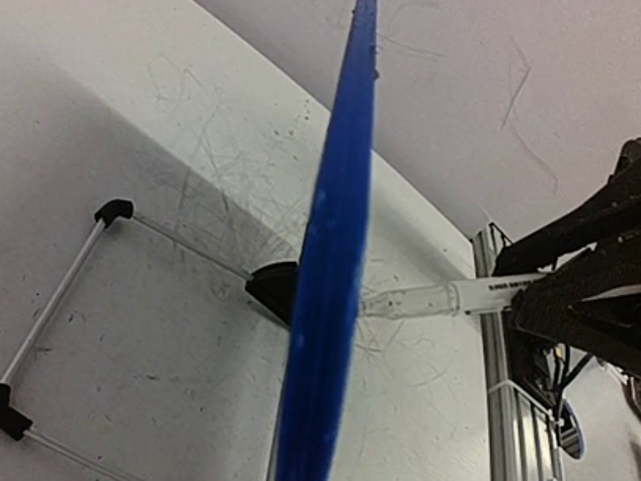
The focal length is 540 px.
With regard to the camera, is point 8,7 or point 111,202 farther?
point 8,7

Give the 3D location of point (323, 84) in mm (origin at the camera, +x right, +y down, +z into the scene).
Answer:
(5, -199, 665)

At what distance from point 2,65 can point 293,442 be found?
36.8cm

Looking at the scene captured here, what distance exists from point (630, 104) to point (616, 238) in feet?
1.860

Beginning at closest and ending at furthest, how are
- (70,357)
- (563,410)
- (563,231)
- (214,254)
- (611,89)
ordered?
(563,231)
(70,357)
(214,254)
(563,410)
(611,89)

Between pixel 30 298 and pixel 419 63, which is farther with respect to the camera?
pixel 419 63

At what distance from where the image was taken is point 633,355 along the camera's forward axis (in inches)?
6.46

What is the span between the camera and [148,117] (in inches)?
15.59

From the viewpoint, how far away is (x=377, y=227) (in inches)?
21.52

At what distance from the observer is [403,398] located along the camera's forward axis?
15.35 inches

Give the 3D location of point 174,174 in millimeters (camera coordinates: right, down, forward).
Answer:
(-104, -48, 373)

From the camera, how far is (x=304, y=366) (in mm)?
58

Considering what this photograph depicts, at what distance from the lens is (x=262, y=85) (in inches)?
23.13

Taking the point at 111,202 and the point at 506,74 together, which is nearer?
the point at 111,202

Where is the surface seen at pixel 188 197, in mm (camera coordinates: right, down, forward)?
(-92, -30, 367)

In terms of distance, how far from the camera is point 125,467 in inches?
8.33

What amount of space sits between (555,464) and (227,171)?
1.348 feet

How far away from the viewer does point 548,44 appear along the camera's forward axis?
59.2cm

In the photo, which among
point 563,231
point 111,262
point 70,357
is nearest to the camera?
point 563,231

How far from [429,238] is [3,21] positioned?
49.9 cm

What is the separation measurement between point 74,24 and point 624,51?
617 millimetres

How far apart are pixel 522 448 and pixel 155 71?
47.4 cm

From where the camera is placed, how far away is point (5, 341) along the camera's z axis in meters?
0.209
